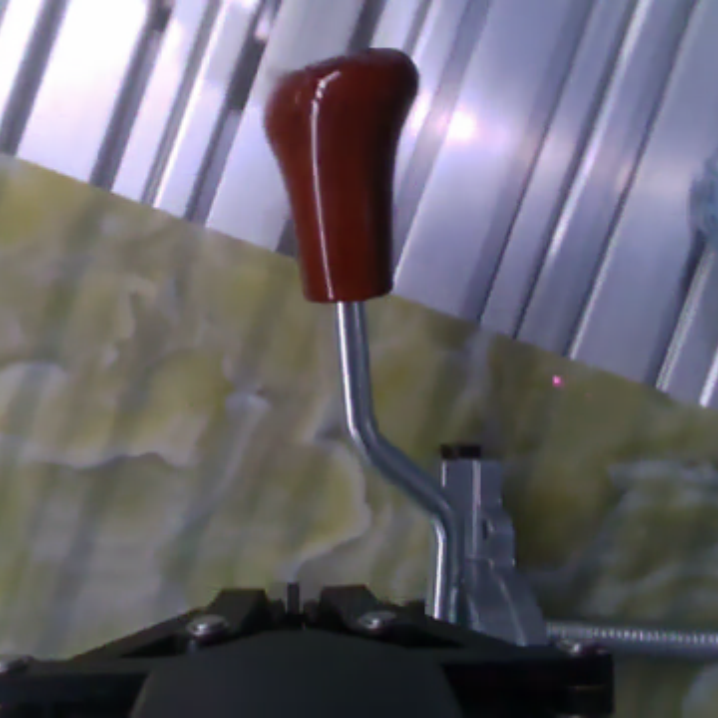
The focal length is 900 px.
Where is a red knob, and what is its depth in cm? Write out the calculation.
Location: (338, 106)
Opposite edges: (316, 299), (347, 56)
Size in pixels = √((347 - 316)² + (299 - 56)²) = 245 px
Physical size ≈ 7.2 cm
Depth = focal length × physical size / size in pixels = 900 × 7.2 / 245 = 26.4 cm
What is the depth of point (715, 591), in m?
0.373
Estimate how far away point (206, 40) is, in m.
0.363
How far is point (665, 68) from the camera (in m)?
0.370
